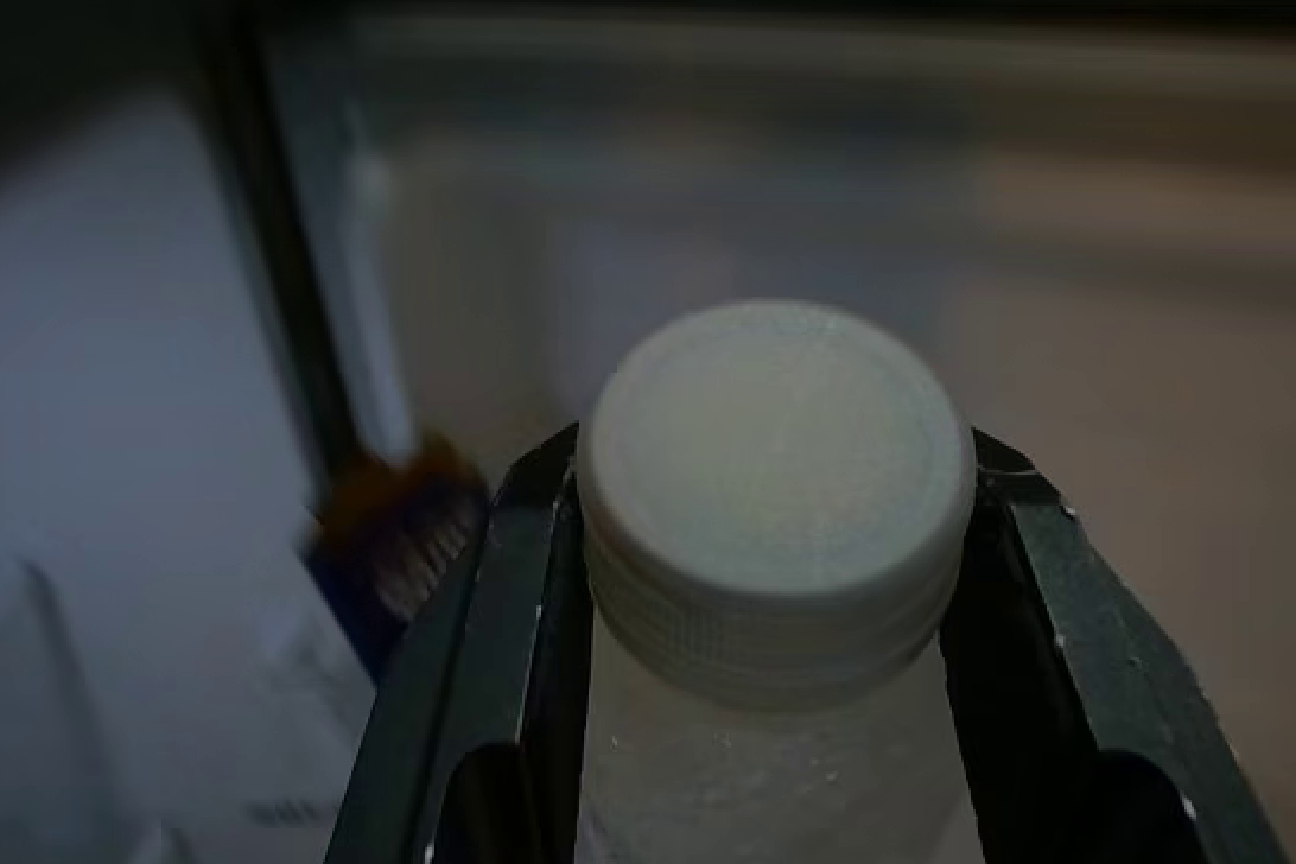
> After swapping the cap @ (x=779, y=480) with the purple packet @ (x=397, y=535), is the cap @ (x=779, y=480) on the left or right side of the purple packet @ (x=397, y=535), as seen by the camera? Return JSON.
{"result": "left"}
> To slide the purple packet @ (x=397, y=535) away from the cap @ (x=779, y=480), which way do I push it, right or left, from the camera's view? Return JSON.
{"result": "left"}
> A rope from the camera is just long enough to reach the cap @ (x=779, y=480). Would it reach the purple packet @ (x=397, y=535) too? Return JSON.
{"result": "no"}
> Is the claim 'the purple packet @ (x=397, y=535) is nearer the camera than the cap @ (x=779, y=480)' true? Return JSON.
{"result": "no"}
